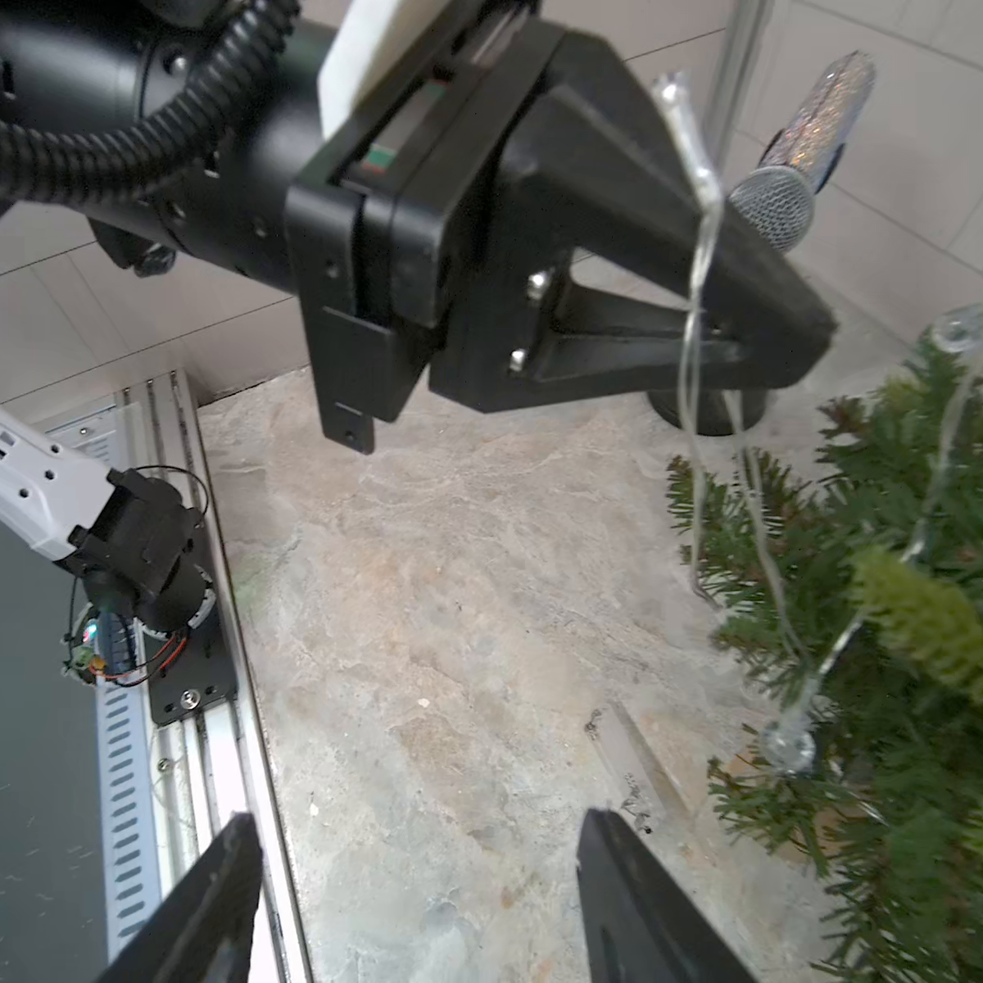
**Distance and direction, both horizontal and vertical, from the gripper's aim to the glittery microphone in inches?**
Shift 8.4 inches right and 4.1 inches up.

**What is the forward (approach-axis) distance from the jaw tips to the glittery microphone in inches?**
Something like 12.7 inches.

